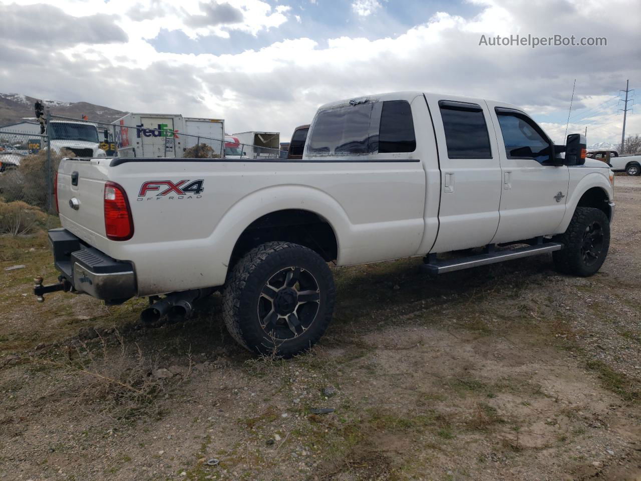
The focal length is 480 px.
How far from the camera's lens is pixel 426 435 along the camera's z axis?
2664 mm

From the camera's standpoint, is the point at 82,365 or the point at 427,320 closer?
the point at 82,365

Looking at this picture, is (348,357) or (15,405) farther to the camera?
(348,357)

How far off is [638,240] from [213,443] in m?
8.28

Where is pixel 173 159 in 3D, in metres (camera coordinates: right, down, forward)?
(-0.91, -0.50, 2.97)

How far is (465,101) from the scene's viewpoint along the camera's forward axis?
465cm

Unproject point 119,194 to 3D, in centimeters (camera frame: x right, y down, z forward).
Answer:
(-120, -27, 287)

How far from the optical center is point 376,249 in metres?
3.97

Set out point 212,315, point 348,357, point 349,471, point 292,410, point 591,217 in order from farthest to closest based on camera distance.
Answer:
point 591,217 → point 212,315 → point 348,357 → point 292,410 → point 349,471

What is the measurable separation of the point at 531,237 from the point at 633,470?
315 centimetres

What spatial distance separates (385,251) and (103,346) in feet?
7.60

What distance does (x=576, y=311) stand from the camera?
470 centimetres

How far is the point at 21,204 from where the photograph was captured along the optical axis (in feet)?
28.7

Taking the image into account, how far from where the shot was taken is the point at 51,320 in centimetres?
447

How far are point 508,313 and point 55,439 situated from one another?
12.8 ft

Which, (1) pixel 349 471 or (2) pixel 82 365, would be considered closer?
(1) pixel 349 471

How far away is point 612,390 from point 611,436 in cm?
63

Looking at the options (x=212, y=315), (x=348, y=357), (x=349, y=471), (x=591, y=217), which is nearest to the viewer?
(x=349, y=471)

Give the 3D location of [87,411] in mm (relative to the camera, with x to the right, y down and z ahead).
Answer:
(-1390, 1019, 2859)

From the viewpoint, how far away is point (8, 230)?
8305mm

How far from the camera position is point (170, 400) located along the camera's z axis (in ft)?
9.93

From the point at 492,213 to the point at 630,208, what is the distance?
10127mm

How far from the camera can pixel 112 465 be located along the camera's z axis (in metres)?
2.41
